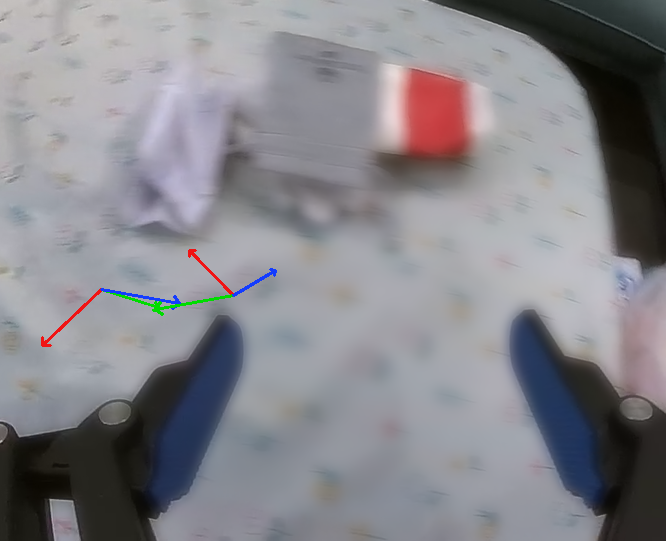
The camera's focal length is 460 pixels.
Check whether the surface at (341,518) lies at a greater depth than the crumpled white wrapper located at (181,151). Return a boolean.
false
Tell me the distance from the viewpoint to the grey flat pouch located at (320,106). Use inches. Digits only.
10.4
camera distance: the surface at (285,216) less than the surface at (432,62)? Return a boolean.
true
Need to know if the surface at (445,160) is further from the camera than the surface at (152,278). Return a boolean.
true
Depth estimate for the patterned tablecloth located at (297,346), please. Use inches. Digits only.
10.1
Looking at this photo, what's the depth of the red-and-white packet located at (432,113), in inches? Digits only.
11.5
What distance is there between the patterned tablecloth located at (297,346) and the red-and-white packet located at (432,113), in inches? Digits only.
6.8
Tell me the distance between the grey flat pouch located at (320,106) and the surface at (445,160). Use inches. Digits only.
4.2
